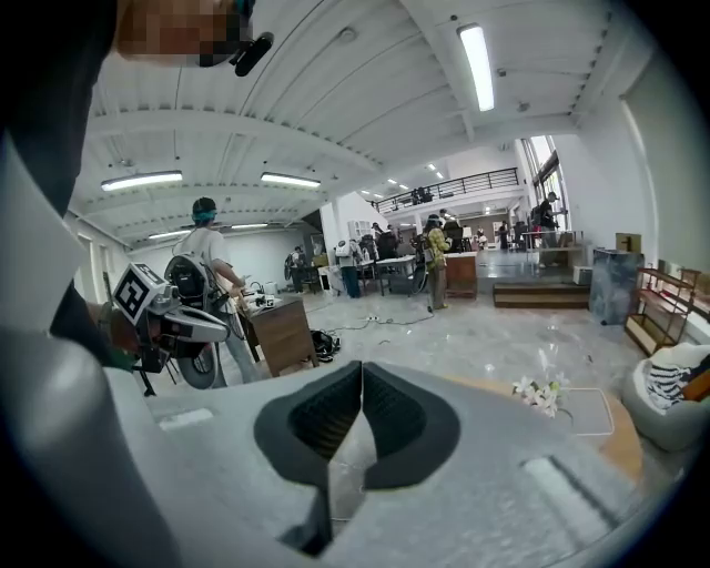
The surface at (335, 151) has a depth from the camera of 2304 millimetres.
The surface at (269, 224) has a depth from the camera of 4992 millimetres.
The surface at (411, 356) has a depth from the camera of 1546 millimetres.
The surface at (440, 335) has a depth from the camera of 1780 millimetres.
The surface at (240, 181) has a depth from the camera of 2638 millimetres.
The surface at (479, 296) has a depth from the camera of 2591 millimetres.
